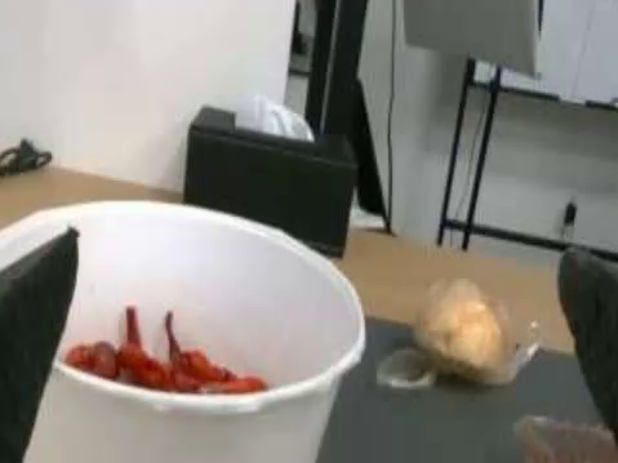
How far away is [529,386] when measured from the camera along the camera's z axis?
0.575 metres

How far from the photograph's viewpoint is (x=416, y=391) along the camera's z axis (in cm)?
52.8

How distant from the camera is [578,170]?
3.258 meters

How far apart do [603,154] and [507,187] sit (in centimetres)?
48.0

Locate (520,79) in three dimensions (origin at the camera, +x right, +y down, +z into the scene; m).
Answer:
(0.964, -0.523, 2.965)

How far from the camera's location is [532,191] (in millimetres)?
3272

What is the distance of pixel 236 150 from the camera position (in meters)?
0.730

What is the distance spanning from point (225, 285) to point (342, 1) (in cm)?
56.4

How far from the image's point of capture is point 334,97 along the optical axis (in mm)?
977

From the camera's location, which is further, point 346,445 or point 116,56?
point 116,56

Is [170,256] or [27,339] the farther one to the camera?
[170,256]

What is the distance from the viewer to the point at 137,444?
10.96 inches

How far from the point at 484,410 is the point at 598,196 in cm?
308.2

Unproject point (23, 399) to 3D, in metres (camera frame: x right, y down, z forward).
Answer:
(-0.047, 0.021, 0.100)

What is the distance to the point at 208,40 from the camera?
0.831m

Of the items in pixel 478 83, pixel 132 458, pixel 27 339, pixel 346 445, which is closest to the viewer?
pixel 27 339

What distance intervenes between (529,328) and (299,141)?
1.007 ft

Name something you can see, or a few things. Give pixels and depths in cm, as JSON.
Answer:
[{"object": "looped strap", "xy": [407, 369], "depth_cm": 55.2}]
